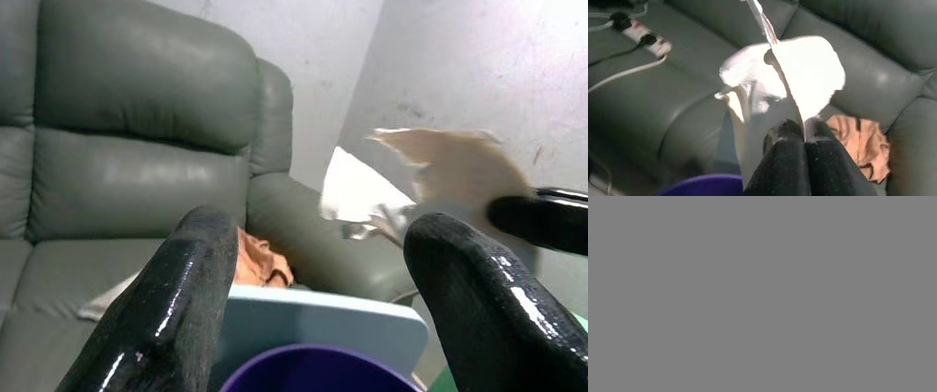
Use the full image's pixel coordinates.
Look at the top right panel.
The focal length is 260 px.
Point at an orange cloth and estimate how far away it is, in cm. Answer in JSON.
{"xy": [861, 143], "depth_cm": 73.9}
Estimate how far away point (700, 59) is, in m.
0.808
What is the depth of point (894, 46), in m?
0.841
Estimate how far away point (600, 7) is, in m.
0.824
